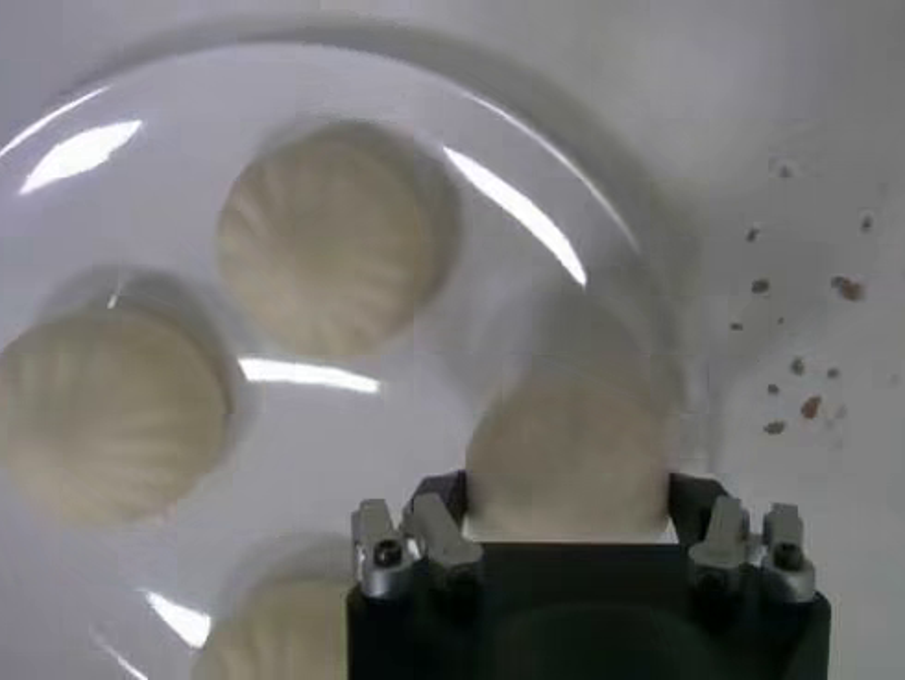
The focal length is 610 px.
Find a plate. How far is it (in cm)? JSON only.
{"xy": [514, 204], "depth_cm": 24.7}
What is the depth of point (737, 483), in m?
0.282
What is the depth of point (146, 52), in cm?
24.4
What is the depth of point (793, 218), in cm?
27.5
